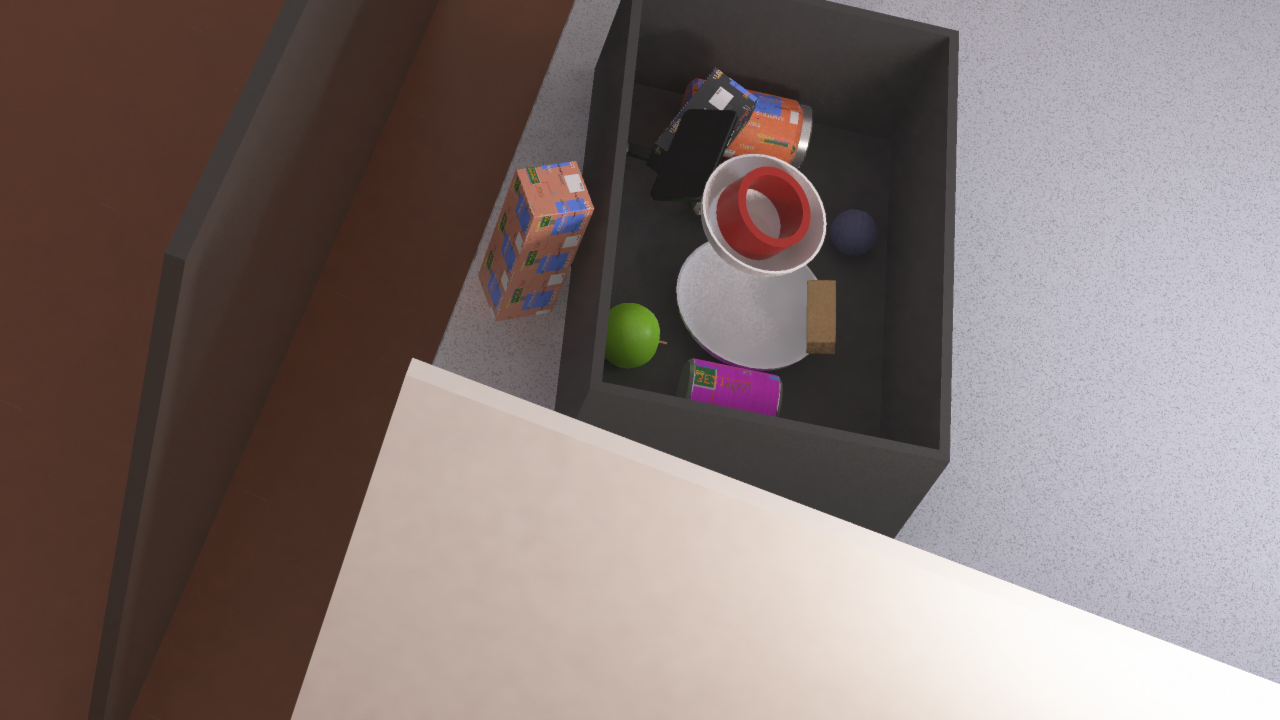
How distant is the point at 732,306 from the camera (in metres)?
3.08

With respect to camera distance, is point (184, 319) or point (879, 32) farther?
point (879, 32)

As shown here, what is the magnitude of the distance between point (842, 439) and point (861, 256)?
0.46 metres

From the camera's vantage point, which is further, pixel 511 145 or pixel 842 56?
pixel 511 145

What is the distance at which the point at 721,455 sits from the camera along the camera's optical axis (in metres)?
2.81

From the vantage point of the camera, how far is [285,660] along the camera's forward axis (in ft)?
12.18

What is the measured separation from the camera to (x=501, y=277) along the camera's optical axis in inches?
115.83

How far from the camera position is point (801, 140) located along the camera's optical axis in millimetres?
3143

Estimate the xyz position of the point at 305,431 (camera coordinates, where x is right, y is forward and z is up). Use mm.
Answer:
(-506, 3908, -108)

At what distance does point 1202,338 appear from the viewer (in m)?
3.24

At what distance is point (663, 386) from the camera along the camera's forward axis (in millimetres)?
3001

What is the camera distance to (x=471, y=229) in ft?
13.68

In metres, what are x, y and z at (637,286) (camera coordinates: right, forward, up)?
(-0.003, 3.063, 0.087)

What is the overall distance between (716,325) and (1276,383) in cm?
72.9

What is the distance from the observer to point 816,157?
3.23 m

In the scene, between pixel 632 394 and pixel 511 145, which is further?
pixel 511 145

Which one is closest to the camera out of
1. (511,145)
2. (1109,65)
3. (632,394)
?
(632,394)

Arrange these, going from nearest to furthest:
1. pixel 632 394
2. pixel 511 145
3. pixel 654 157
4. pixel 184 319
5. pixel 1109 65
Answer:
pixel 184 319
pixel 632 394
pixel 654 157
pixel 1109 65
pixel 511 145

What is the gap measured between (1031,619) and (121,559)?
3.398ft

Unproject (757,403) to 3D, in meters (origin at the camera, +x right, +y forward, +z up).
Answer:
(0.134, 2.938, -0.049)

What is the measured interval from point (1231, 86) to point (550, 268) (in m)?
1.08

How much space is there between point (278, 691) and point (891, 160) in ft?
3.89

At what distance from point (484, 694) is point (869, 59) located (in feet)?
2.96
